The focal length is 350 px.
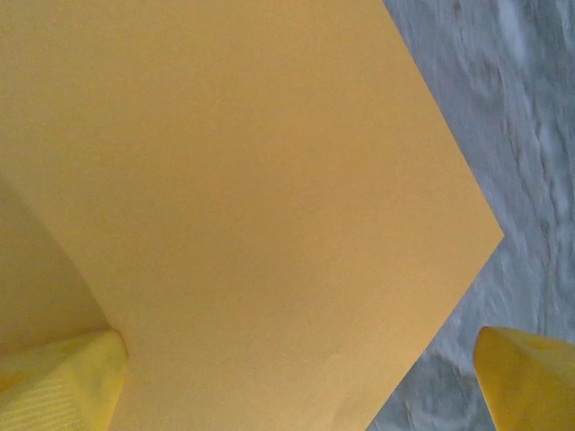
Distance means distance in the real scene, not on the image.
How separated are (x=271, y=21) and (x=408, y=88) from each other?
0.05 m

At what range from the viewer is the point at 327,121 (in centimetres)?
11.0

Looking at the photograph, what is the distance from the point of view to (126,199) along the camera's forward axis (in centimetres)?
8.8

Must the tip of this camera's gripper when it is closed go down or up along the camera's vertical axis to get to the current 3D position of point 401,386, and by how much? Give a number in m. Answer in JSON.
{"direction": "down", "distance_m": 0.036}

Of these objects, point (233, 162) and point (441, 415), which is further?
point (441, 415)

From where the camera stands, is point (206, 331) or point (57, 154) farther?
point (206, 331)

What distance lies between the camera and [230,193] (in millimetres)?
100

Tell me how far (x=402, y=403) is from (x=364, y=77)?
5.15 inches

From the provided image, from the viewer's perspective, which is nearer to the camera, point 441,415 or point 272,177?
point 272,177

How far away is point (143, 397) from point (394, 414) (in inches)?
4.05

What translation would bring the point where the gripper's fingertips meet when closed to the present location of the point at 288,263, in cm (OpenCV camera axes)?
(-0.2, -2.0, 1.8)

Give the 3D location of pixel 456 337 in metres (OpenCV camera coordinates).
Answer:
(0.074, 0.055, 0.158)

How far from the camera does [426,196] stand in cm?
13.3

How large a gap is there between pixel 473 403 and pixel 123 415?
0.16 m

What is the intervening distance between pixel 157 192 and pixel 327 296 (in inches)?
2.52

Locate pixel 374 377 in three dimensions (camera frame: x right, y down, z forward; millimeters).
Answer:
(32, 62, 135)

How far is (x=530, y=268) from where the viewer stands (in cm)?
17.8

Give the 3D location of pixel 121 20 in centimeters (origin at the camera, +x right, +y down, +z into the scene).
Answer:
(-4.1, -4.7, 8.3)

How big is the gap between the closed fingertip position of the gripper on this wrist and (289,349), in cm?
2.5

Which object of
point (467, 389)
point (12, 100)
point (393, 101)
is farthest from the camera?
point (467, 389)

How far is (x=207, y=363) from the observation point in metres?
0.10

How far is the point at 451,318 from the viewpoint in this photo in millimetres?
155

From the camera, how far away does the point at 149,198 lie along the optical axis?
0.09m

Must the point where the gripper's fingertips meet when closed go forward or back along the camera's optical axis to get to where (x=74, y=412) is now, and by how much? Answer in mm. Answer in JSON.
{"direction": "back", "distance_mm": 19}

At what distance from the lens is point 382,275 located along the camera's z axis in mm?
129

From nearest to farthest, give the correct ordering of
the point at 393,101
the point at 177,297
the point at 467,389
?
the point at 177,297, the point at 393,101, the point at 467,389
